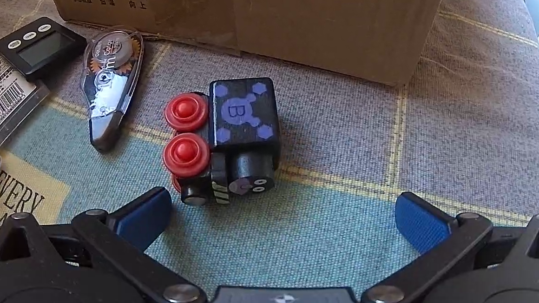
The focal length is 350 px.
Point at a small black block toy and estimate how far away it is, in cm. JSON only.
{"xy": [222, 154], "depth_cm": 13.8}
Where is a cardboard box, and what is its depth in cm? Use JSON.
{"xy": [305, 1], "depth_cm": 15.5}
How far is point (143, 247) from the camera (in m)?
0.11
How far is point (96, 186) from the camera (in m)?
0.15
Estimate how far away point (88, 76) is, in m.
0.18
